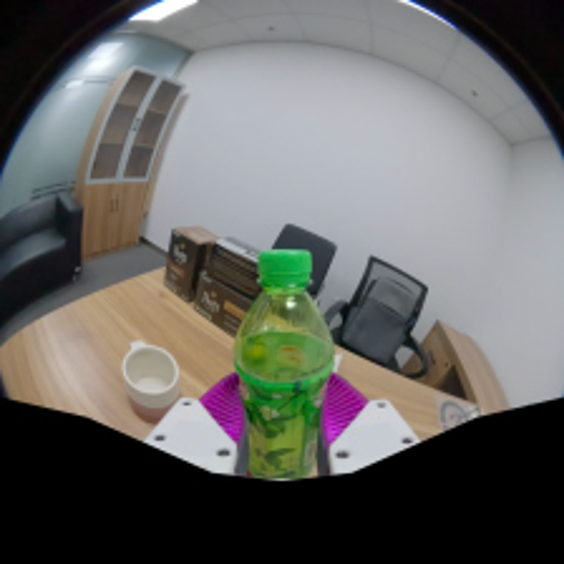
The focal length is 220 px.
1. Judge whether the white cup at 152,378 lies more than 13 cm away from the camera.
yes
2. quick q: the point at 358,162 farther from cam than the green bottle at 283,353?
yes
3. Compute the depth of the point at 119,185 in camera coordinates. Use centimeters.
It's about 148.4 cm away.
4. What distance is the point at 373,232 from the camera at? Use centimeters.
The point at 373,232 sits about 142.9 cm away.
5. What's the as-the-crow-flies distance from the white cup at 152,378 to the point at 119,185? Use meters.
About 2.123 m apart.
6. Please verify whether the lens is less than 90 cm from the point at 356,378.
yes
